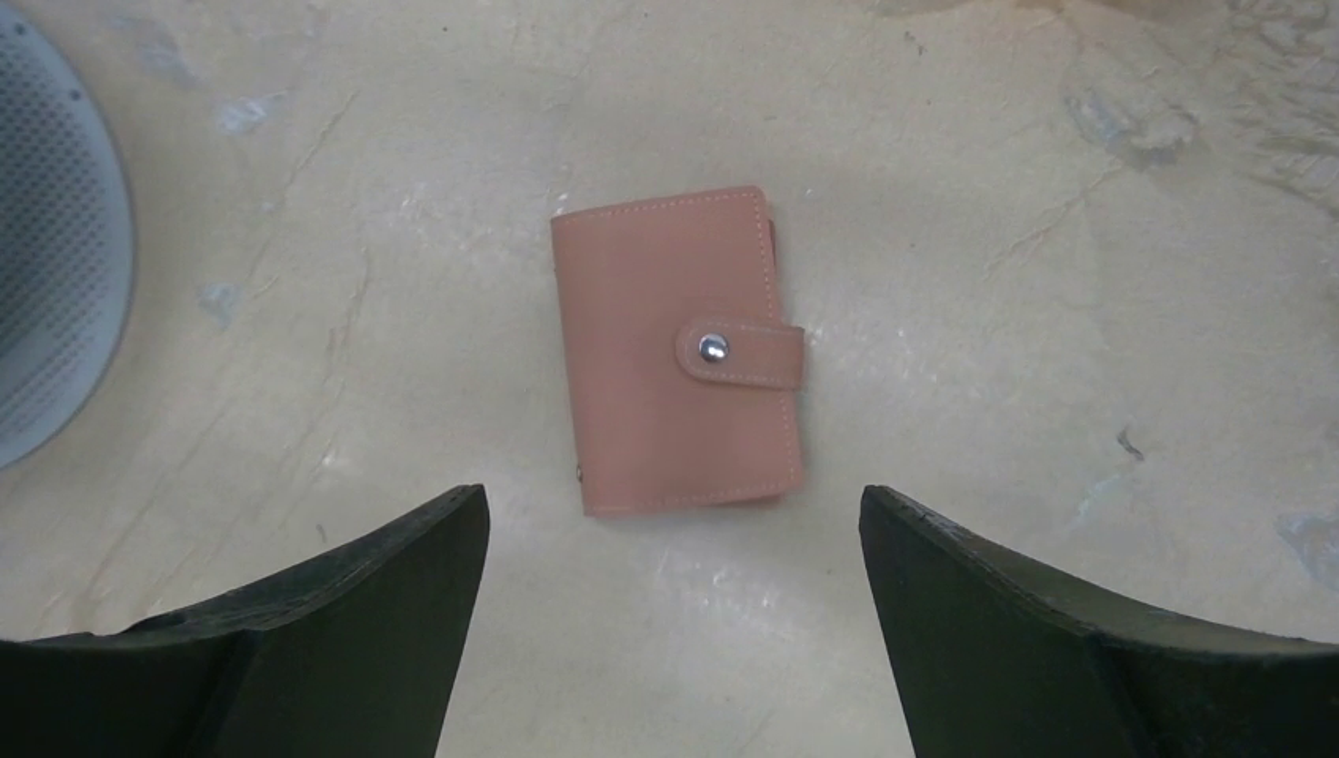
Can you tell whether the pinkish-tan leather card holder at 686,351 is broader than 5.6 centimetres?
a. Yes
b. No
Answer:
a. Yes
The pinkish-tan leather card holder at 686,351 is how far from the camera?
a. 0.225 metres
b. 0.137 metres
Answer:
a. 0.225 metres
